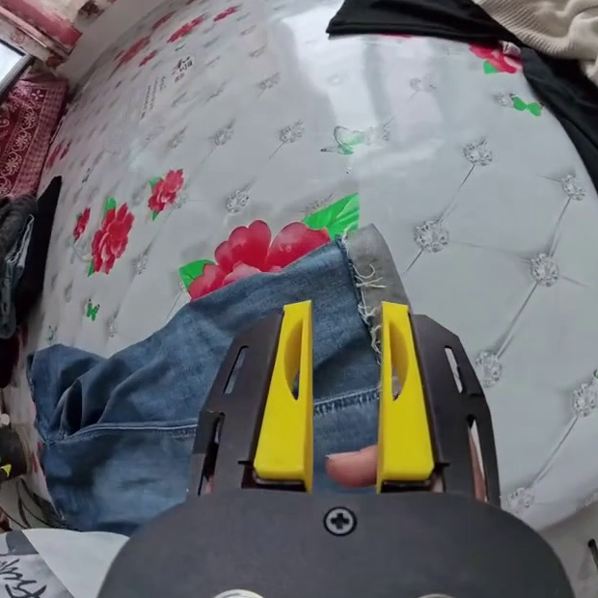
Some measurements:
1. Check whether the distance from the camera to the point at (x=201, y=163) exceeds 30 in. Return JSON.
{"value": false}
2. Compare the point at (x=456, y=214) with the point at (x=357, y=94): which one is closer to the camera? Return JSON.
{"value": "point at (x=456, y=214)"}
3. Could you check which is nearer to the camera, the point at (x=407, y=405) or the point at (x=382, y=229)? Return JSON.
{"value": "point at (x=407, y=405)"}
